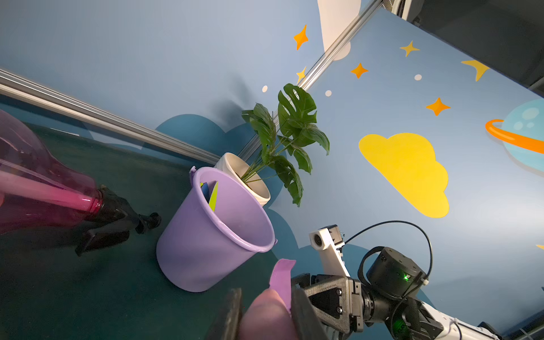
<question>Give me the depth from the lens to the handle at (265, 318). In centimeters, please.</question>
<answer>7.4 centimeters.</answer>
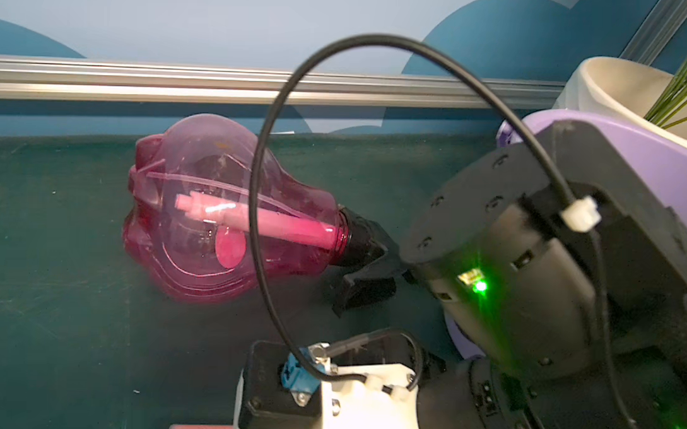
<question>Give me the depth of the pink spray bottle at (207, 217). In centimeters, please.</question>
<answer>29.0 centimeters.</answer>
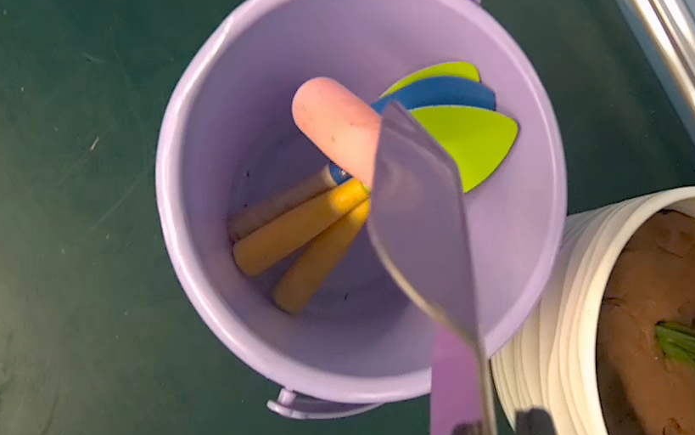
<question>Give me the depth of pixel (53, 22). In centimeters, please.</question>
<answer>46.1 centimeters.</answer>
